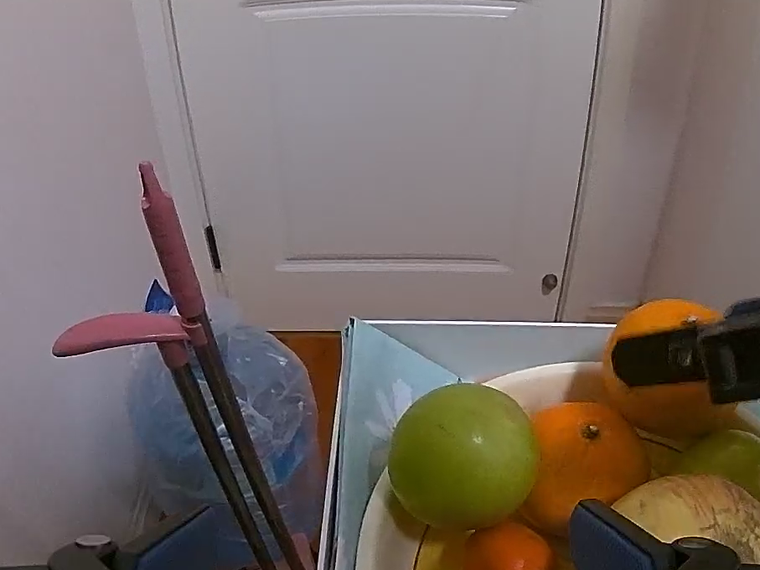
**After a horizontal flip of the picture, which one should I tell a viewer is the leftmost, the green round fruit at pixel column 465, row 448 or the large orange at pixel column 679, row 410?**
the large orange

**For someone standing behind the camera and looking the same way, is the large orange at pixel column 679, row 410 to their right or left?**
right

